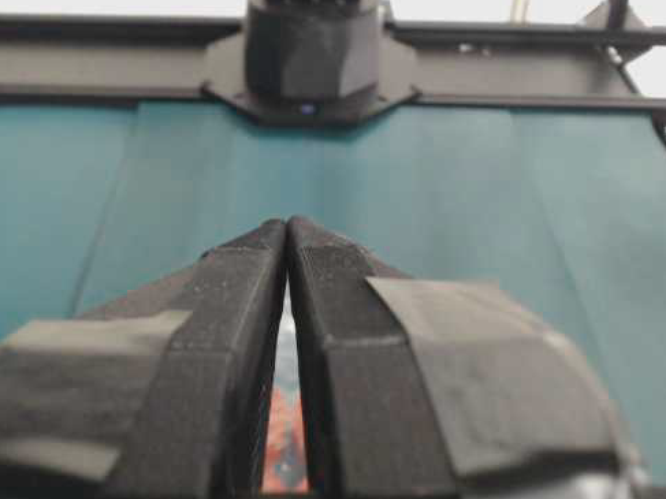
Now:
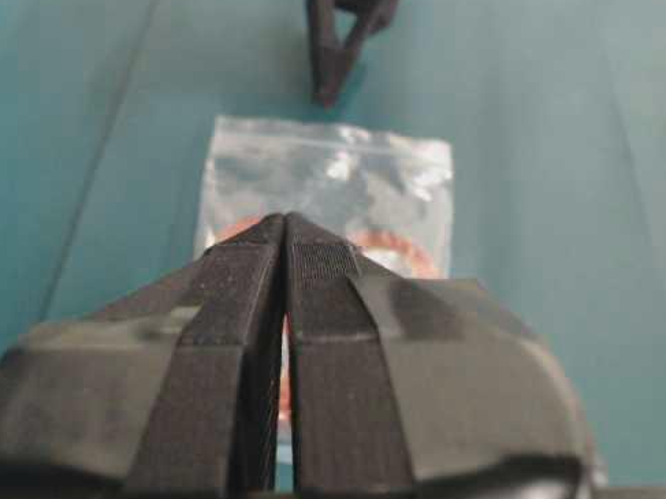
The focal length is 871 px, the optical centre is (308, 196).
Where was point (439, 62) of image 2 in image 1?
[382, 215]
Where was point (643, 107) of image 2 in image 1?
[578, 236]
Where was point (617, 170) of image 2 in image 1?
[559, 294]
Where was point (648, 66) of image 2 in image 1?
[579, 200]
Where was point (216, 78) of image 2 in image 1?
[173, 250]
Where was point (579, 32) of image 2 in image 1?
[510, 176]
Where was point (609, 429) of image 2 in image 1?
out of view
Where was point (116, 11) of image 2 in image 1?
[77, 200]
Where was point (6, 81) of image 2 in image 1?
out of view
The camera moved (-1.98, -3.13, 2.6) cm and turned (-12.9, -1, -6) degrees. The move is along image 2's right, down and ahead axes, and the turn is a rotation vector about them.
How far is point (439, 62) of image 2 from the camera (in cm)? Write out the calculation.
In image 1: (382, 215)
Lens distortion: small
Corrected for the turn = (382, 215) rotated by (12.9, 1, 6) degrees = (407, 25)
Disparity in y = 25 - 62 = -37 px
Pixels from centre = 25 - 196 = -171 px
Depth = (focal length × move down - pixels from centre × move ahead) / disparity = (871 × (-3.13) - (-171) × 2.6) / (-37) = (-2726.23 - (-444.6)) / (-37) = -2281.63 / (-37) = 61.7 cm
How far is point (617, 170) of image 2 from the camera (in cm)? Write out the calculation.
In image 1: (559, 294)
Lens distortion: small
Corrected for the turn = (559, 294) rotated by (12.9, 1, 6) degrees = (573, 124)
Disparity in y = 124 - 170 = -46 px
Pixels from centre = 124 - 196 = -72 px
Depth = (focal length × move down - pixels from centre × move ahead) / disparity = (871 × (-3.13) - (-72) × 2.6) / (-46) = (-2726.23 - (-187.2)) / (-46) = -2539.03 / (-46) = 55.2 cm
